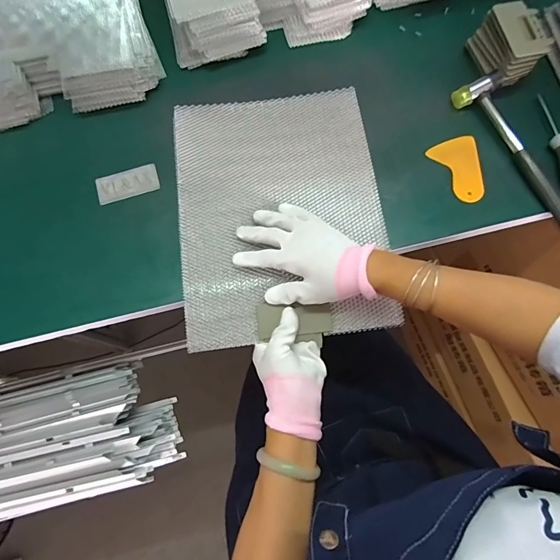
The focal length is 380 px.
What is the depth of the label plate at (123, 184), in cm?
49.5
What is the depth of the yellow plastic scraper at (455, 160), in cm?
49.3
